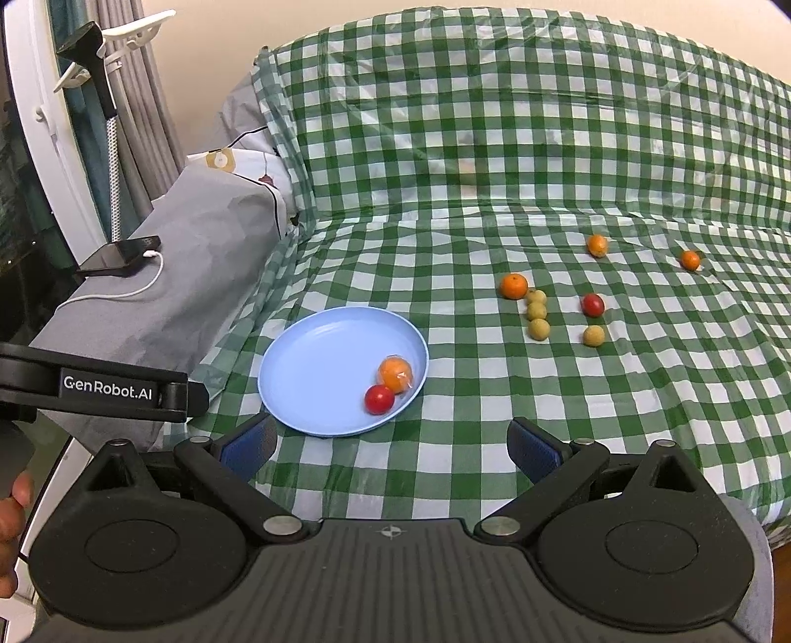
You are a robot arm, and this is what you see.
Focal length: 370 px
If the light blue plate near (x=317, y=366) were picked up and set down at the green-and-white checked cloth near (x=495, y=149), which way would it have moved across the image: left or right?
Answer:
right
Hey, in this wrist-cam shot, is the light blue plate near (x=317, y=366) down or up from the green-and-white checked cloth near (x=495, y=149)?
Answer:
down
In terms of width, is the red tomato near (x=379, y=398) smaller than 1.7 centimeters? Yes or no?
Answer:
no
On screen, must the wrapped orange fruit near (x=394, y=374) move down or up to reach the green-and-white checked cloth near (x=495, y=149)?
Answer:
up
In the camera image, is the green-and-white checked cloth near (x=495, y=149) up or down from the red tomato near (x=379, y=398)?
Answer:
up
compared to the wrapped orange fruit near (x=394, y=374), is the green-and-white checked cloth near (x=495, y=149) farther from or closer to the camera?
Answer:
farther
